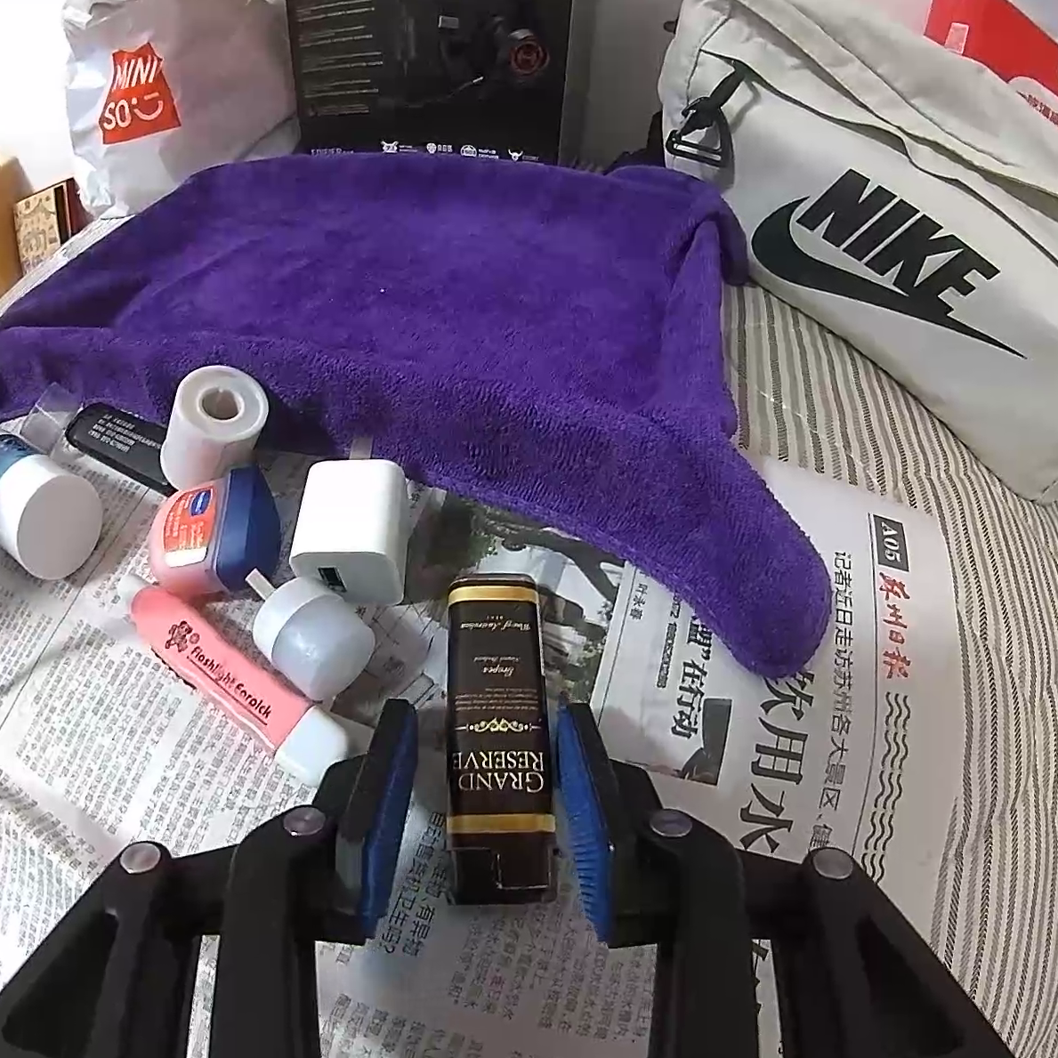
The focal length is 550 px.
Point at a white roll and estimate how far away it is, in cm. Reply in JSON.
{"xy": [220, 407], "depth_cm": 14.1}
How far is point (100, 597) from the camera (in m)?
0.14
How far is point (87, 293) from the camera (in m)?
0.21
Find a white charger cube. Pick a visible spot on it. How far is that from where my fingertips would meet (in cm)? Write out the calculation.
Where the fingertips would meet: at (492, 730), depth ≈ 12.9 cm
White charger cube: at (353, 519), depth ≈ 12.5 cm
Forward = object depth - fingertip depth = 12.5 - 12.9 = -0.4 cm
Right of the fingertips ≈ -3.3 cm
Down from the fingertips ≈ -5.1 cm
Total distance = sqrt(forward^2 + right^2 + down^2) = sqrt((-0.4)^2 + (-3.3)^2 + (-5.1)^2) = 6.1 cm
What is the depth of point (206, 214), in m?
0.26
